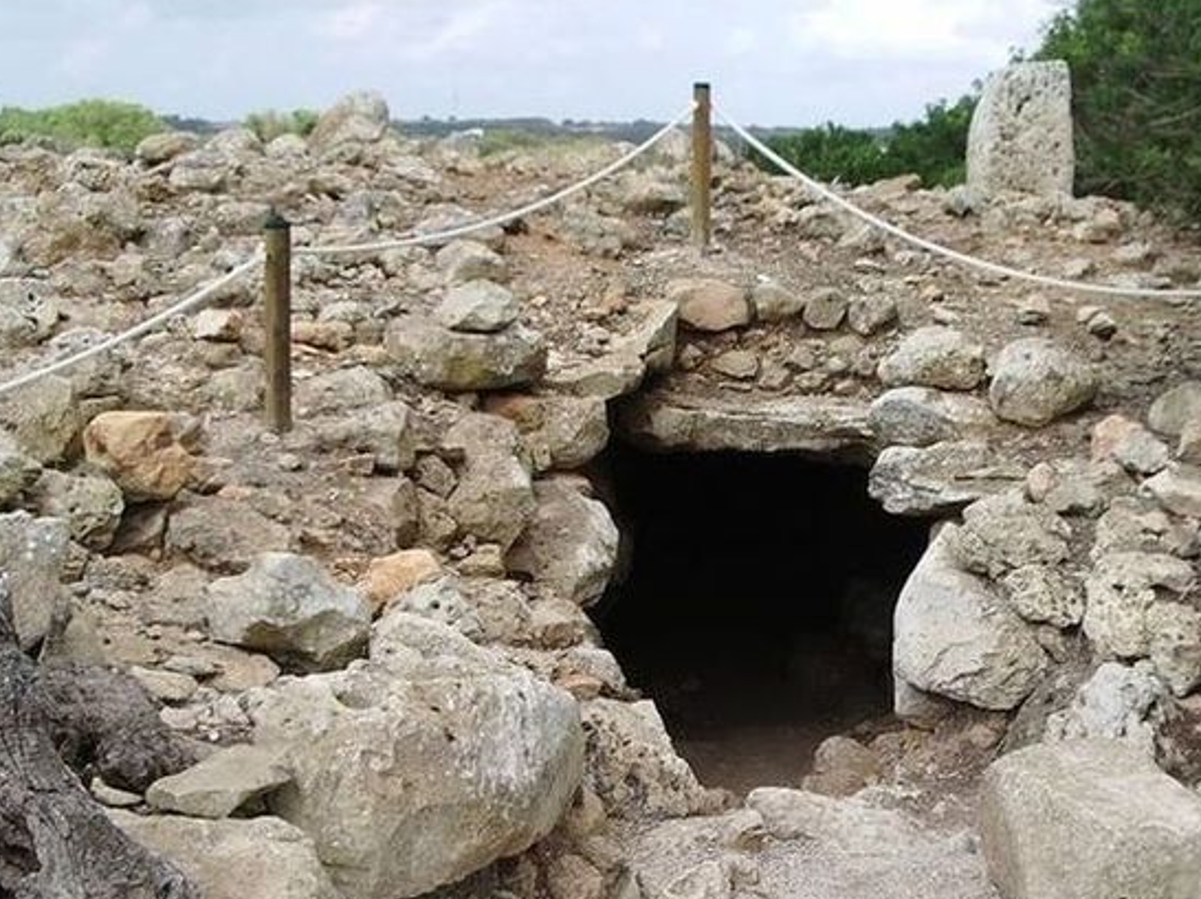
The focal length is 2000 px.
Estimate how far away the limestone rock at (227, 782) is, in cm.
452.2
